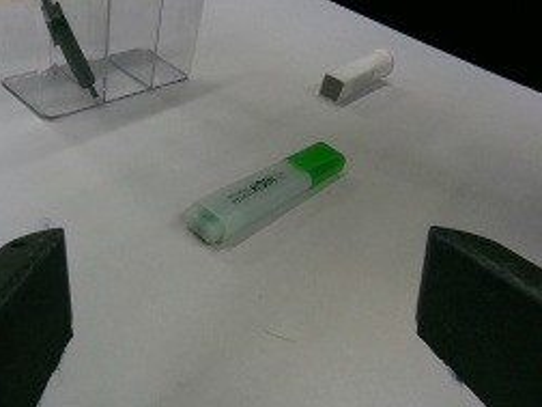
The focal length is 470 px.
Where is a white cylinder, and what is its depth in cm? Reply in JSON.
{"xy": [358, 74], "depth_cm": 37.7}
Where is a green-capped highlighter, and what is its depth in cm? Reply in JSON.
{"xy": [269, 190], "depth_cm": 25.2}
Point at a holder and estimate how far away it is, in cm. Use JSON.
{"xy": [97, 37], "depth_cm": 27.3}
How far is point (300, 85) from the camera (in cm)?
39.1
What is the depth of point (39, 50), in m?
0.254
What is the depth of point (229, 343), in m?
0.191
